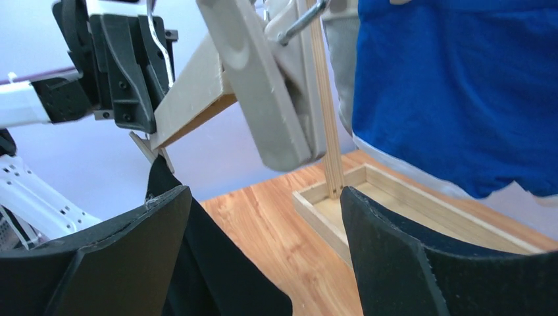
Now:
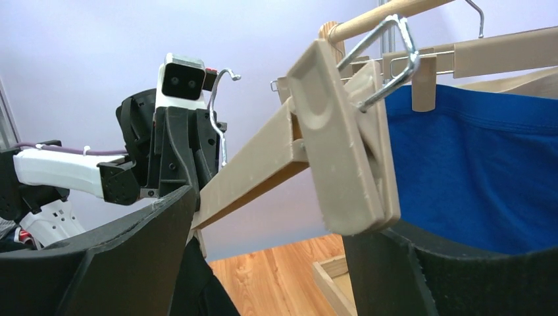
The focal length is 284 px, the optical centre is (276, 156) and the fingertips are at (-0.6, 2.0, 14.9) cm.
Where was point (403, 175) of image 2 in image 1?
[380, 78]
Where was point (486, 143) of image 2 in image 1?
[463, 29]
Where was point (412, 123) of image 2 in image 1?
[389, 19]
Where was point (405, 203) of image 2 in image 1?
[381, 108]
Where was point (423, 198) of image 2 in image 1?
[399, 99]
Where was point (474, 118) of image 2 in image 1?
[452, 3]
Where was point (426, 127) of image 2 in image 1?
[403, 22]
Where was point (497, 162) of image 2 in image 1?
[473, 48]
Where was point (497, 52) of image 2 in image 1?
out of view
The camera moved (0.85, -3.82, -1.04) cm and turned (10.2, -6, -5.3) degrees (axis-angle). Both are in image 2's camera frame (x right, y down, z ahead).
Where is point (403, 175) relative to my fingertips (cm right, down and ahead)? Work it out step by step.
Same point in image 1: (380, 78)
Lens distortion: small
Corrected for the turn = (380, 78) rotated by (-10.2, 6, 5.3) degrees = (416, 139)
Shift in y = 139 - 175 = -36 px
Pixels from centre = 139 - 156 = -17 px
Depth = (focal length · move down - pixels from centre · move ahead) / shift = (284 · (-3.82) - (-17) · (-1.04)) / (-36) = (-1084.88 - 17.68) / (-36) = -1102.56 / (-36) = 30.6 cm
Right of the camera = (x - centre x) · depth / focal length = (403 - 276) · 30.6 / 284 = 13.7 cm
Down from the camera = (y - centre y) · depth / focal length = (175 - 156) · 30.6 / 284 = 2.0 cm
From the fingertips = (right, down, depth) - fingertips = (13.7, 2.0, 30.6) - (-0.6, 2.0, 14.9) = (14.3, 0.0, 15.7) cm
Would closing now pinch that exact spot? no
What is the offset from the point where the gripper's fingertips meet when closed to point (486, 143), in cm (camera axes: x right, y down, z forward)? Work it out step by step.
Same point in image 1: (463, 29)
Lens distortion: small
Corrected for the turn = (463, 29) rotated by (-10.2, 6, 5.3) degrees = (505, 97)
Shift in y = 97 - 143 = -46 px
Pixels from centre = 97 - 156 = -59 px
Depth = (focal length · move down - pixels from centre · move ahead) / shift = (284 · (-3.82) - (-59) · (-1.04)) / (-46) = (-1084.88 - 61.36) / (-46) = -1146.24 / (-46) = 24.9 cm
Right of the camera ≈ 18.7 cm
Down from the camera ≈ -1.2 cm
From the fingertips = (right, down, depth) - fingertips = (18.7, -1.2, 24.9) - (-0.6, 2.0, 14.9) = (19.3, -3.2, 10.0) cm
Would closing now pinch that exact spot? no
